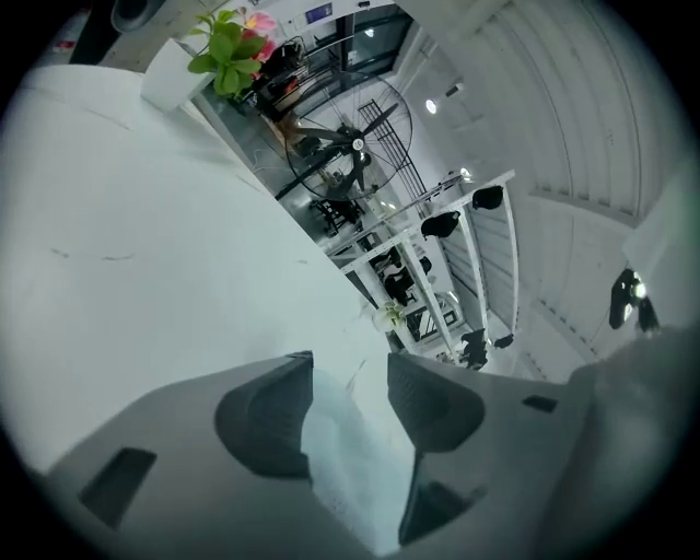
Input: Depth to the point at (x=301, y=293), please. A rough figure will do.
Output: About 19 centimeters.
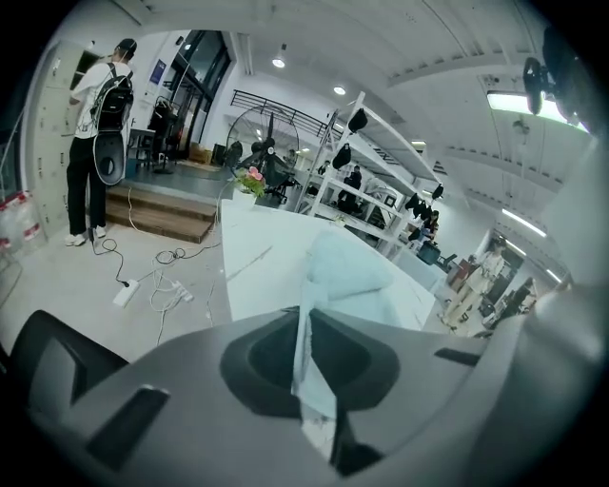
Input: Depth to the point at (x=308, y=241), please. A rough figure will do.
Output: About 49 centimeters.
